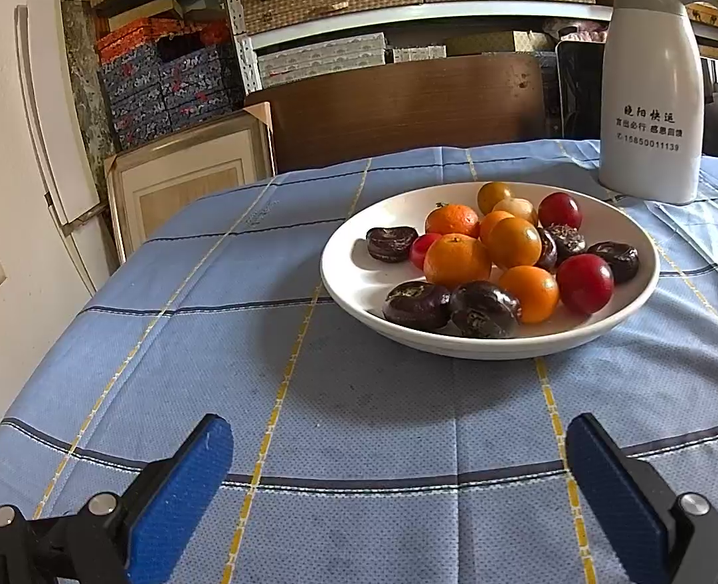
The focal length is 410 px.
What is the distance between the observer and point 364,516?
0.546 ft

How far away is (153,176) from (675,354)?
1.401 m

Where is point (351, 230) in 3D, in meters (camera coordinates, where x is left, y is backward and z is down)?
(0.007, -0.349, -0.053)

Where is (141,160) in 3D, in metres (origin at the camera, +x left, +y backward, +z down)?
(0.741, -1.192, -0.442)

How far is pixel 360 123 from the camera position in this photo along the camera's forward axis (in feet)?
3.710

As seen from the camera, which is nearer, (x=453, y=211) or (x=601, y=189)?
(x=453, y=211)

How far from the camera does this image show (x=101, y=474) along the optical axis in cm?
20.5

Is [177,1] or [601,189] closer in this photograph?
[601,189]

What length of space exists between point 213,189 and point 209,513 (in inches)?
45.89

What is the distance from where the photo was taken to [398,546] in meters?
0.150

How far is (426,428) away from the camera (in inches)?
8.01

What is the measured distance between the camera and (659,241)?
30.6 cm

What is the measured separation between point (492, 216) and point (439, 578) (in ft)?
0.848

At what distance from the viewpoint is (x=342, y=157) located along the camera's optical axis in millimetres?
1174

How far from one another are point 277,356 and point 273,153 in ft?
3.309

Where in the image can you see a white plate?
(351, 280)

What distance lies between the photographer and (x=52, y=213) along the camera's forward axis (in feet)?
3.407

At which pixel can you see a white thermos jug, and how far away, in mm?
(653, 87), 318 mm

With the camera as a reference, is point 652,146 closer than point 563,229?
No
